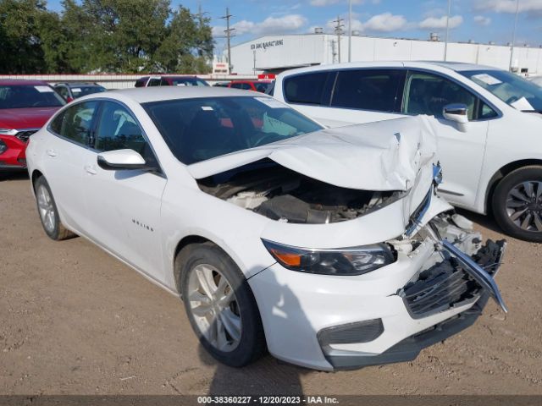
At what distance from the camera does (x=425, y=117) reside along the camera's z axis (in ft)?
11.9

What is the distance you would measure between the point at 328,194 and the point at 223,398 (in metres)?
1.34

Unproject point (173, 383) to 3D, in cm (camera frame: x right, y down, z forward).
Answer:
(-57, 106, 271)

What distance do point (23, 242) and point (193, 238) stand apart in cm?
310

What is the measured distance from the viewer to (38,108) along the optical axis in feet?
28.6

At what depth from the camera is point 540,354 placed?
2898 mm

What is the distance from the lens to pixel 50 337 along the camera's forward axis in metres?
3.21

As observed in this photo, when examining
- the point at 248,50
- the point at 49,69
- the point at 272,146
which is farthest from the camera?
the point at 248,50

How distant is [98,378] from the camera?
276 cm

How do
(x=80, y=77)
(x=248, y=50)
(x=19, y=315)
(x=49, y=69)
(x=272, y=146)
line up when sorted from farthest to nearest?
(x=248, y=50)
(x=49, y=69)
(x=80, y=77)
(x=19, y=315)
(x=272, y=146)

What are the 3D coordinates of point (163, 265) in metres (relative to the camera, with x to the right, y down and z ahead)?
(-0.72, 0.42, 3.12)

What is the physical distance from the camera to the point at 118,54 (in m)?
44.7

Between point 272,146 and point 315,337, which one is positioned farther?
point 272,146

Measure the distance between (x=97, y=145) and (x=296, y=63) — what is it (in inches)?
2527

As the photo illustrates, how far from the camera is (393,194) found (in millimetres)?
2682

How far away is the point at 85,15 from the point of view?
144 ft

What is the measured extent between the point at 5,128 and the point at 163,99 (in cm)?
537

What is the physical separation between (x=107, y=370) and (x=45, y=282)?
63.0 inches

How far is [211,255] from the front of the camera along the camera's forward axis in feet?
8.68

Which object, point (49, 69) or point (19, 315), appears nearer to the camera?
point (19, 315)

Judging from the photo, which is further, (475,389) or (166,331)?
(166,331)

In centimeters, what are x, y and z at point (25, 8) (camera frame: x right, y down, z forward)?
(-2168, -1718, 4091)

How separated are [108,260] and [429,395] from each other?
3.17 metres
